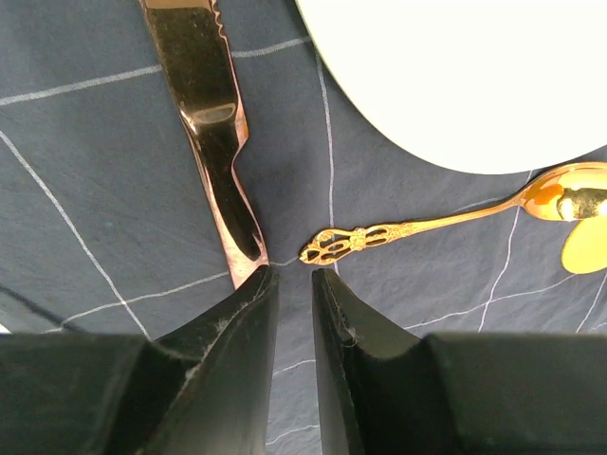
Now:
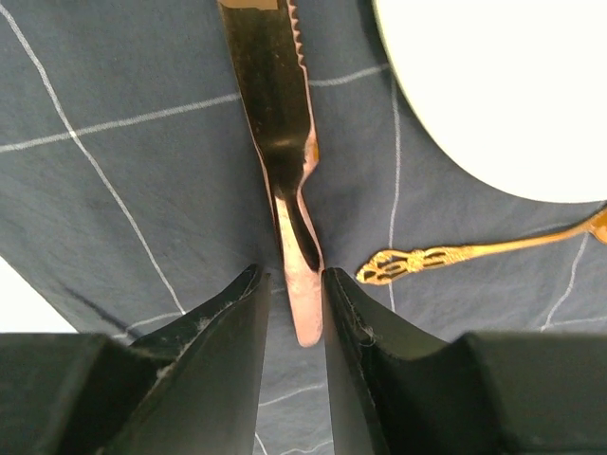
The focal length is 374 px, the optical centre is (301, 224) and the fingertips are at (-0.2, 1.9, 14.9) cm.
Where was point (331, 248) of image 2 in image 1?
[270, 228]
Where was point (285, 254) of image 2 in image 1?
[224, 236]
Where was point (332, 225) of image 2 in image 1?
[269, 203]
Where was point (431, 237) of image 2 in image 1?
[371, 214]
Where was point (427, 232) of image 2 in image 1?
[366, 209]
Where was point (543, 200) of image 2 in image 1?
[474, 173]
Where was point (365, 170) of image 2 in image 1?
[297, 145]
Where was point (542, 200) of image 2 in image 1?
[472, 173]
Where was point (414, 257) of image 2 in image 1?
[357, 235]
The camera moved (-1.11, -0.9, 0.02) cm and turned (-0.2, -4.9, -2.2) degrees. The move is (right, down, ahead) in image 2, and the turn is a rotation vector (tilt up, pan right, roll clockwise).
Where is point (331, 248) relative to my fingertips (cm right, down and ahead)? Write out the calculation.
Same point in image 1: (270, 228)
Lens distortion: small
Without the rotation = (270, 228) rotated by (0.2, 4.9, 2.2) degrees = (302, 226)
Shift in x = 302 - 331 = -29 px
Pixels from centre = 302 - 301 = 1 px
Depth = (focal length * move right - pixels from centre * move ahead) / shift = (374 * (-1.11) - 1 * 0.02) / (-29) = (-415.14 - 0.02) / (-29) = -415.16 / (-29) = 14.3 cm
Right of the camera = (x - centre x) * depth / focal length = (331 - 301) * 14.3 / 374 = 1.1 cm
Down from the camera = (y - centre y) * depth / focal length = (248 - 224) * 14.3 / 374 = 0.9 cm
From the fingertips = (right, down, depth) - fingertips = (1.1, 0.9, 14.3) - (-0.2, 1.9, 14.9) = (1.3, -1.0, -0.6) cm
Would the fingertips close on that exact spot? maybe
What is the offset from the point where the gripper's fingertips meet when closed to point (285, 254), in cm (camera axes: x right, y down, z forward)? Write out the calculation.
Same point in image 1: (224, 236)
Lens distortion: small
Without the rotation = (224, 236) rotated by (0.2, 4.9, 2.2) degrees = (256, 232)
Shift in x = 256 - 285 = -29 px
Pixels from centre = 256 - 301 = -45 px
Depth = (focal length * move right - pixels from centre * move ahead) / shift = (374 * (-1.11) - (-45) * 0.02) / (-29) = (-415.14 - (-0.9)) / (-29) = -414.24 / (-29) = 14.3 cm
Right of the camera = (x - centre x) * depth / focal length = (285 - 301) * 14.3 / 374 = -0.6 cm
Down from the camera = (y - centre y) * depth / focal length = (254 - 224) * 14.3 / 374 = 1.1 cm
From the fingertips = (right, down, depth) - fingertips = (-0.6, 1.1, 14.3) - (-0.2, 1.9, 14.9) = (-0.4, -0.8, -0.6) cm
Would the fingertips close on that exact spot? yes
